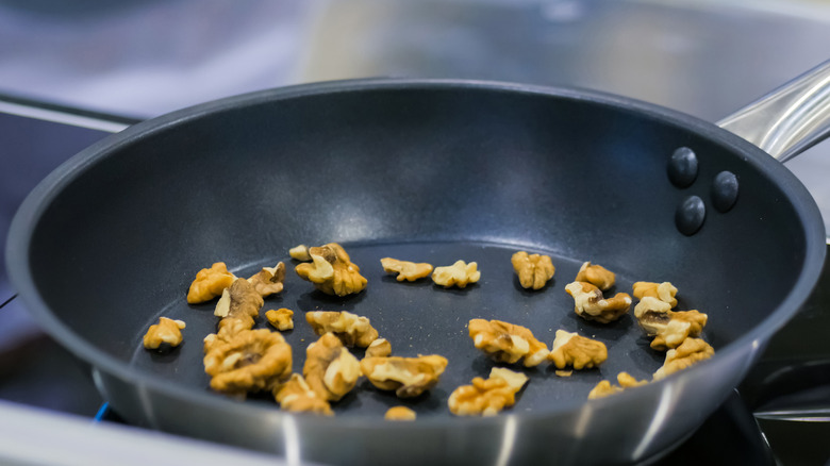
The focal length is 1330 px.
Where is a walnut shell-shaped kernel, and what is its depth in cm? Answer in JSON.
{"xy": [577, 351], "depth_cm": 46.0}
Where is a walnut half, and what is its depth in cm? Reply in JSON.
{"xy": [404, 373], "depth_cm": 43.8}
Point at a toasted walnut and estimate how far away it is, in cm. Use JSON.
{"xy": [248, 362], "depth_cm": 43.5}
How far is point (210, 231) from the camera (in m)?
0.53
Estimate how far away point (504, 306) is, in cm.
50.8
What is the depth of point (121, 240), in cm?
49.7
